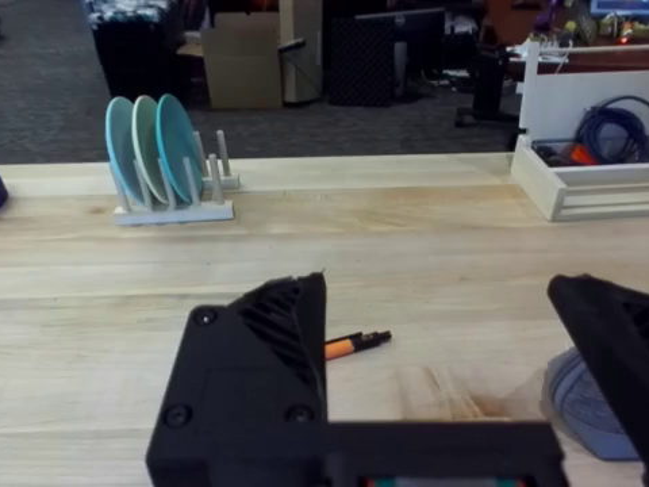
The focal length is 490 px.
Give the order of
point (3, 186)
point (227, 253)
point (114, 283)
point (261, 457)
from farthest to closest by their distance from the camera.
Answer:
point (3, 186)
point (227, 253)
point (114, 283)
point (261, 457)

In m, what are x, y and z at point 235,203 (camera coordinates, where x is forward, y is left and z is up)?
(0.565, 0.101, 0.046)

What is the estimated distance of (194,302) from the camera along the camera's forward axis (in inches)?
17.03

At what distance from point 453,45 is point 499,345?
3490mm

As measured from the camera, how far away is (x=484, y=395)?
348 millimetres

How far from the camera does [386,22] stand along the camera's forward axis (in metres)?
2.94

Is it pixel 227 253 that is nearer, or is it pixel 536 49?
pixel 227 253

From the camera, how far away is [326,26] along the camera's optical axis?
10.270 feet

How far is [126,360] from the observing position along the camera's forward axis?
1.249 feet

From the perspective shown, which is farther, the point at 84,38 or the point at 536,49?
the point at 84,38

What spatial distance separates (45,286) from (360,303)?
0.949ft

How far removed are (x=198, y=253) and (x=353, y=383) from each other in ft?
0.71

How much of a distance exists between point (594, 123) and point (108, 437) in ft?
1.88

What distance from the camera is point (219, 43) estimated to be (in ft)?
9.79

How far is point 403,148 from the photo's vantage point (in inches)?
106.74

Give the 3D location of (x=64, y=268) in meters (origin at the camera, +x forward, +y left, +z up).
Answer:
(0.476, 0.251, -0.024)

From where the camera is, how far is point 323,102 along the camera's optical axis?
3288mm

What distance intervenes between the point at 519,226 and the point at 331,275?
0.701ft

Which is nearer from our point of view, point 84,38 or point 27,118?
point 27,118

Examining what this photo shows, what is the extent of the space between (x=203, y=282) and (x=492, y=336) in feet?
0.84

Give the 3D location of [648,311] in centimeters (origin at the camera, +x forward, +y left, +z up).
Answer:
(14.6, -9.7, -2.0)

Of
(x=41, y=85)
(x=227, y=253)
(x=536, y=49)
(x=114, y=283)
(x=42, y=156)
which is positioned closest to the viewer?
(x=114, y=283)

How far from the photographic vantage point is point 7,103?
3.41m
